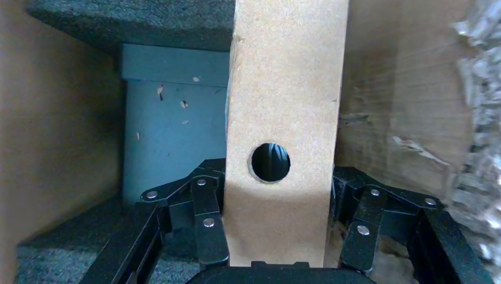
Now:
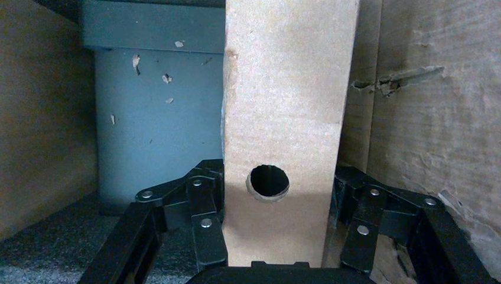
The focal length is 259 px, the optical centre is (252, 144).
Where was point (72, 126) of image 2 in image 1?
[103, 139]
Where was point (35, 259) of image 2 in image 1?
[76, 245]
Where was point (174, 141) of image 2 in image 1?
[187, 155]
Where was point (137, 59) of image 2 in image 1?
[161, 88]
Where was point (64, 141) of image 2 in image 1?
[96, 152]
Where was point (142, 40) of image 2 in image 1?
[167, 75]
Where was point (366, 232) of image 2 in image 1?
on the gripper
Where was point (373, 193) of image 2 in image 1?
on the gripper
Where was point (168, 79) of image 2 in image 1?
[185, 105]
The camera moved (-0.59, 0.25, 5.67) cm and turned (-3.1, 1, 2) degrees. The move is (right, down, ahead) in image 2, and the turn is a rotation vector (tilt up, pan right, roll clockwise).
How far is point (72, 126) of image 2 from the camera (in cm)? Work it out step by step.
Same point in image 1: (103, 139)
Lens distortion: small
Corrected for the turn = (103, 139) rotated by (3.1, -1, -2) degrees = (96, 130)
Shift in x = 96 - 72 = 24 px
Pixels from centre = 96 - 252 = -156 px
Depth = (focal length * move right - pixels from centre * move ahead) / shift = (259 * (-0.59) - (-156) * 5.67) / 24 = (-152.81 - (-884.52)) / 24 = 731.71 / 24 = 30.5 cm
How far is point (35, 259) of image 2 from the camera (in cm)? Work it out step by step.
Same point in image 1: (76, 245)
Lens distortion: small
Corrected for the turn = (76, 245) rotated by (3.1, -1, -2) degrees = (76, 236)
Shift in x = 76 - 35 = 41 px
Pixels from centre = 76 - 252 = -176 px
Depth = (focal length * move right - pixels from centre * move ahead) / shift = (259 * (-0.59) - (-176) * 5.67) / 41 = (-152.81 - (-997.92)) / 41 = 845.11 / 41 = 20.6 cm
